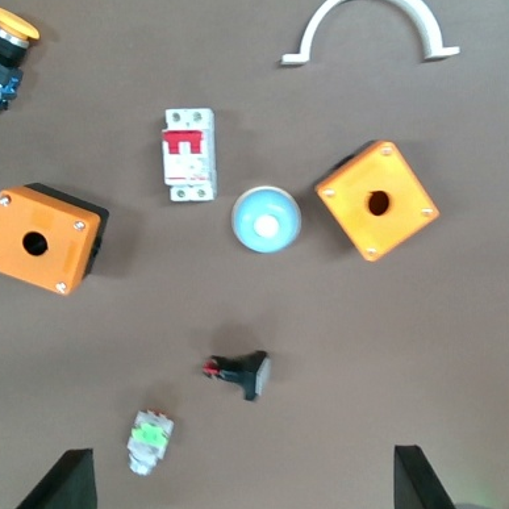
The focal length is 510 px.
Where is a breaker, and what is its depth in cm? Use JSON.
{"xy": [188, 134], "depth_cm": 40.7}
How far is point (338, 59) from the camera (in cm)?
45.7
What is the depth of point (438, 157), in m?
0.483
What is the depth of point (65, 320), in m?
0.519
